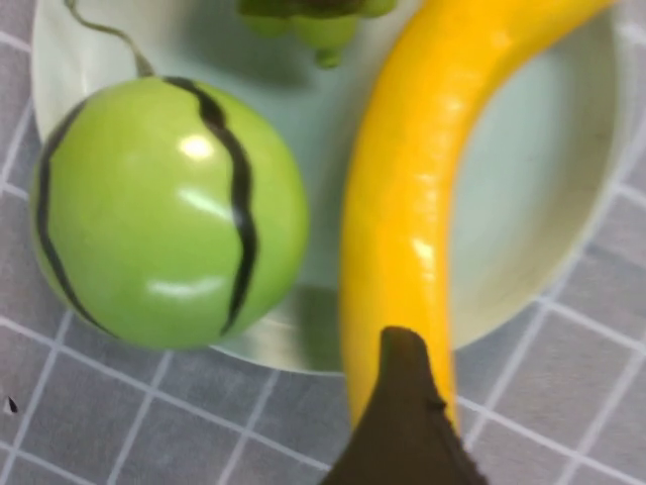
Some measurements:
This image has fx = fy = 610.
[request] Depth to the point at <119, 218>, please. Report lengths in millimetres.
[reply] I'd estimate 149 mm.
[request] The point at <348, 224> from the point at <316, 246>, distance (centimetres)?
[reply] approx 3.9 cm
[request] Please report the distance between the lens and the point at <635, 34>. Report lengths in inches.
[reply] Close to 8.1 in.
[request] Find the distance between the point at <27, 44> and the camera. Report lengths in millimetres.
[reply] About 218 mm from the camera.
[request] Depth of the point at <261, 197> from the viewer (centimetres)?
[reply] 16.4 cm.
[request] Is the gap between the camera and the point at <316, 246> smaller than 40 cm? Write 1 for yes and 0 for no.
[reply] 1
